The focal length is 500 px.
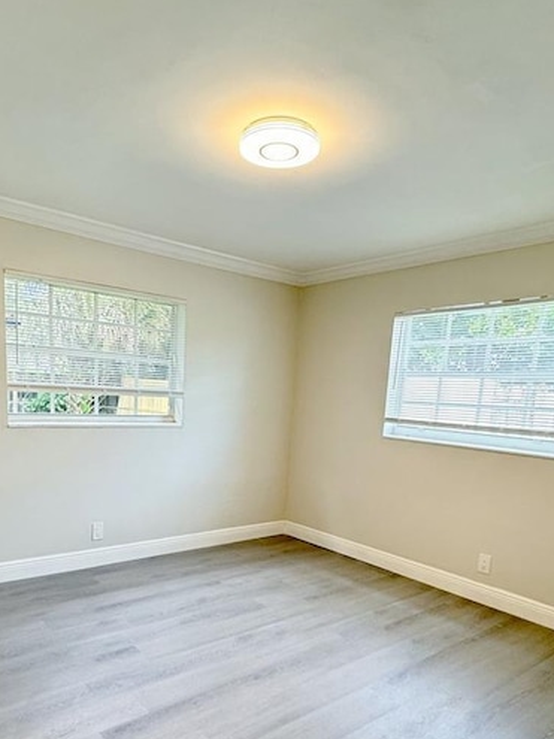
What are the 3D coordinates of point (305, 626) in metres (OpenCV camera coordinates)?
(0.17, 1.57, 2.81)

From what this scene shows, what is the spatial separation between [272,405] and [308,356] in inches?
22.4

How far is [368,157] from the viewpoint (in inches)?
101

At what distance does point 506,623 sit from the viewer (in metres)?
3.09

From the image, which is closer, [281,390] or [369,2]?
[369,2]

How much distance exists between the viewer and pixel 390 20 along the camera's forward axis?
5.70ft

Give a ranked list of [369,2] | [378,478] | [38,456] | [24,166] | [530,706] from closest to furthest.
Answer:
[369,2] < [530,706] < [24,166] < [38,456] < [378,478]

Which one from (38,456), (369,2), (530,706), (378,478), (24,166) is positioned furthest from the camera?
(378,478)

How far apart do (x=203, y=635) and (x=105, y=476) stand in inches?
61.8

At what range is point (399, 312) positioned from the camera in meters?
4.23

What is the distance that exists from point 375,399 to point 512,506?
1.36 m

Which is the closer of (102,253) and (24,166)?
(24,166)

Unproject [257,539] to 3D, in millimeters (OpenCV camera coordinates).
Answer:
(-195, 1673, 4614)

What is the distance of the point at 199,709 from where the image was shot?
1.89m

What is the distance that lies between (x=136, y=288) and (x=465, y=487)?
282 cm

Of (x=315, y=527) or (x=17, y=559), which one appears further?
(x=315, y=527)

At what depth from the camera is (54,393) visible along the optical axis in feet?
11.4

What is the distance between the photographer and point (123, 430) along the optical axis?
3.77 metres

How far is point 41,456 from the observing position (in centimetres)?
335

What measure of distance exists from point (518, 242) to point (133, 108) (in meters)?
2.54

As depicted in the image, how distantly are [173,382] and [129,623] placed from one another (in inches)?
78.8

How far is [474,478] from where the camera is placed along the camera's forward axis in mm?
3589

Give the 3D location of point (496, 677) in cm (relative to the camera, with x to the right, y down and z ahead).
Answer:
(113, 159, 241)
